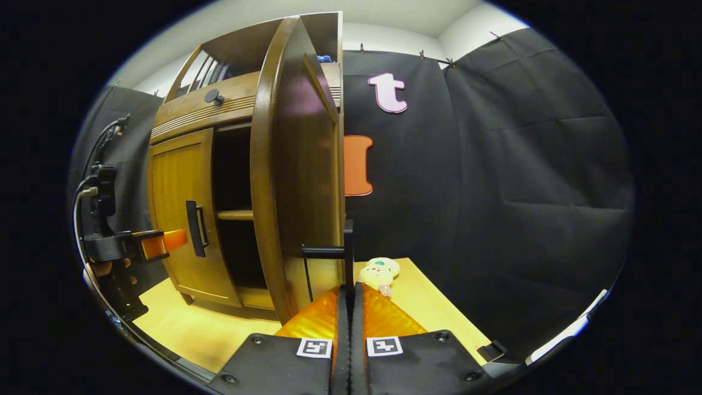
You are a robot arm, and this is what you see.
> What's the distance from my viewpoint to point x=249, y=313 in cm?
Along the camera's viewing axis, point x=249, y=313 is 46.7 centimetres out.
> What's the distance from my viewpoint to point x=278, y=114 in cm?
Along the camera's viewing axis, point x=278, y=114 is 11.3 centimetres out.
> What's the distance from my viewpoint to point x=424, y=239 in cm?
Along the camera's viewing axis, point x=424, y=239 is 101.0 centimetres out.
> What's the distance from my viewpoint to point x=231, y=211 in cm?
Along the camera's viewing axis, point x=231, y=211 is 40.4 centimetres out.
